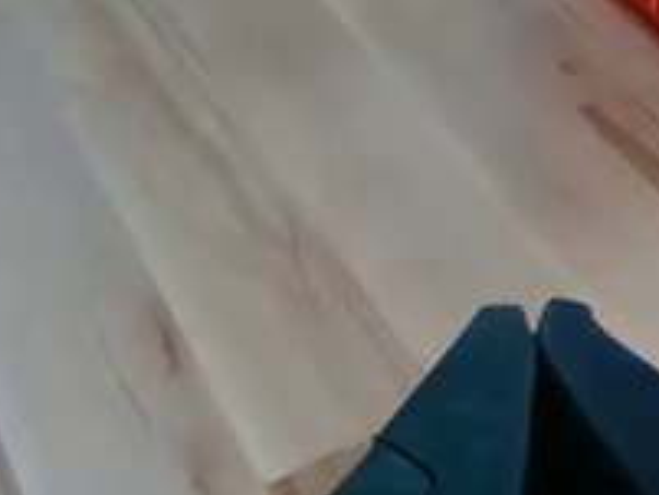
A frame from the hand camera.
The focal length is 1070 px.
Input: Say the depth of pixel (x=650, y=168). Measure in m.
Output: about 0.297 metres
Input: Pixel (x=63, y=14) and pixel (x=650, y=168): distance (m)?
Output: about 0.184 metres
Input: What's the z-distance of pixel (x=496, y=47) from the camera (m)?
Output: about 0.331 metres
Input: Range to pixel (x=63, y=14) (m)?
Output: about 0.333 metres
Input: What's the depth to pixel (x=375, y=490) (m)?
Output: about 0.067 metres
Input: Depth order question: does pixel (x=434, y=473) come after pixel (x=34, y=149) going away from the camera? Reply YES or NO.
Output: NO
Input: How far does the camera sit from pixel (x=175, y=296) (m)?
Output: about 0.262 metres
